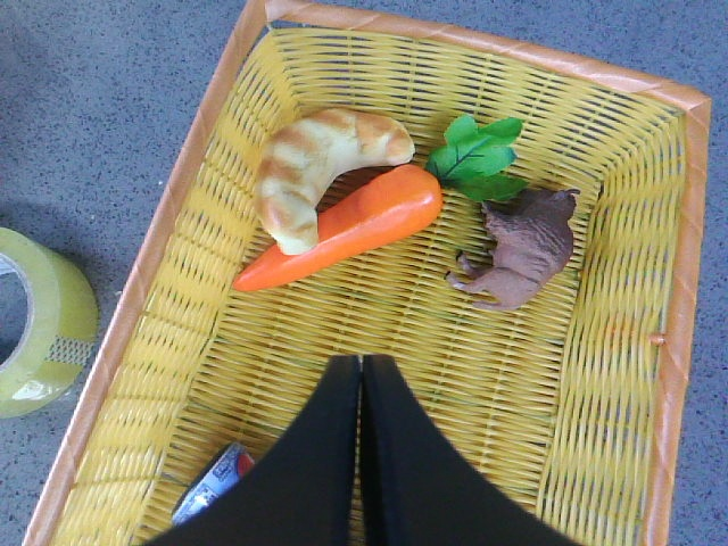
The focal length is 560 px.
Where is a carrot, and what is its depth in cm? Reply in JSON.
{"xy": [400, 201], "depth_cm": 33.5}
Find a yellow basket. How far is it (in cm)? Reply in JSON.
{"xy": [557, 393], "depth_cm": 34.4}
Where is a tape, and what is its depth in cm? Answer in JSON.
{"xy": [54, 349], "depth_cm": 32.3}
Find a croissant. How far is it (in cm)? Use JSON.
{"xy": [334, 141], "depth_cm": 34.1}
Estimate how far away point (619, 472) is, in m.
0.29
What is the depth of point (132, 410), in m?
0.30
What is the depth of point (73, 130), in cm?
39.8
